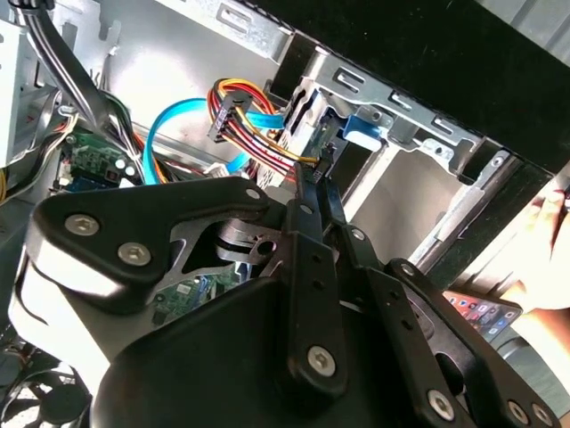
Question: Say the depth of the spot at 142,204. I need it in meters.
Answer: Roughly 0.085 meters.

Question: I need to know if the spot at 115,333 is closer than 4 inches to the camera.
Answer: Yes.

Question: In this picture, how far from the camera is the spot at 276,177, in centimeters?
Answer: Estimated at 18.6 centimeters.

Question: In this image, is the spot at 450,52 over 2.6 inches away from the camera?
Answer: Yes.

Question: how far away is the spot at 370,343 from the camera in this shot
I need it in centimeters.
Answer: About 8.3 centimeters.

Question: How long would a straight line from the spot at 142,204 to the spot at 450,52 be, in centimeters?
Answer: Roughly 11.6 centimeters.

